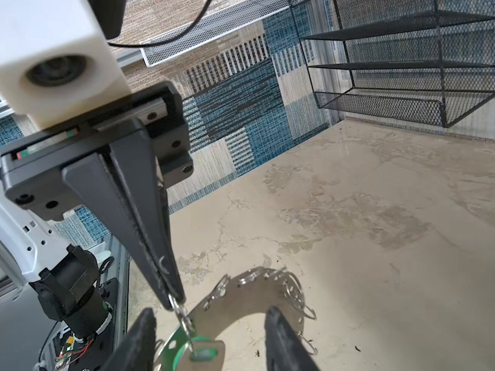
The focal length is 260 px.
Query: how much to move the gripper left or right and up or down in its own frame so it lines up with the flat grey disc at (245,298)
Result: 2.0 centimetres to the right / 3.6 centimetres down.
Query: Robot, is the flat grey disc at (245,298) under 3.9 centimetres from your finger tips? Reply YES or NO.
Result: NO.
